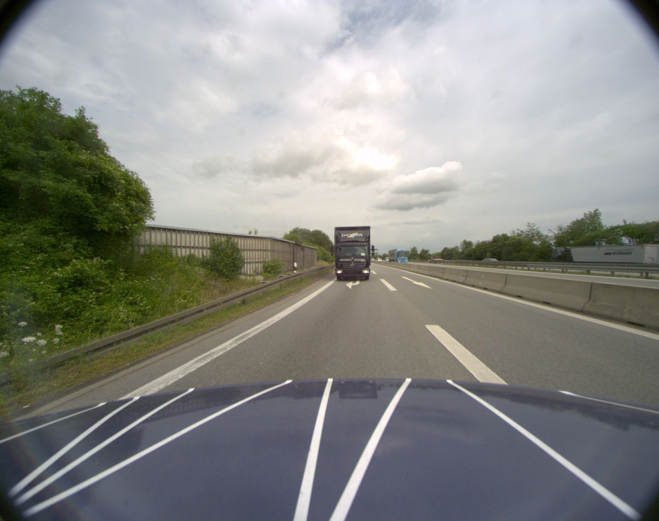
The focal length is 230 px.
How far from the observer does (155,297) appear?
8242 mm

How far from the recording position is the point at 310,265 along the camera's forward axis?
27905 millimetres

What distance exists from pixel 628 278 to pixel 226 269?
25906mm

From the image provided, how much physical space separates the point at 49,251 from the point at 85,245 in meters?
0.86

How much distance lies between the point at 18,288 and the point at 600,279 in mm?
26836

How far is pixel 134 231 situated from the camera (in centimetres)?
690

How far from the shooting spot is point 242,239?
44.7ft

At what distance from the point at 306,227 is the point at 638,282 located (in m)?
52.2

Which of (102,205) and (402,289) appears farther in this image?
(402,289)

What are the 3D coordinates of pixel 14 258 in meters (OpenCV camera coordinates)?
(-7.54, -0.11, 5.52)

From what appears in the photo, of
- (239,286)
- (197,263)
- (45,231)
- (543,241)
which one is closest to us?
(45,231)

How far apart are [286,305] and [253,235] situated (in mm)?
8221

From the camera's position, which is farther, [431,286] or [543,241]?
[543,241]

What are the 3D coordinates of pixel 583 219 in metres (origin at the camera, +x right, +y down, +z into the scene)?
(54.89, -9.45, 50.18)

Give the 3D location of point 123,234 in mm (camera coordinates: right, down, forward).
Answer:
(-6012, -841, 6721)

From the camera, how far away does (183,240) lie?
36.6 ft

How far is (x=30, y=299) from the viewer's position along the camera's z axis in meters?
5.20

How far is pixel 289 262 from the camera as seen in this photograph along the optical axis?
19.4 m

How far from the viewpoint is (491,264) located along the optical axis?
31.4 meters

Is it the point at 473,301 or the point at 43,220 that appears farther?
the point at 473,301

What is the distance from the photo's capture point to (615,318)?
5.34 m

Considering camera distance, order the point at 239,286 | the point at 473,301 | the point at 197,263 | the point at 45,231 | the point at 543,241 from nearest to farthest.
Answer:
the point at 45,231, the point at 473,301, the point at 197,263, the point at 239,286, the point at 543,241

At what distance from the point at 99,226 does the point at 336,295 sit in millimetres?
7991
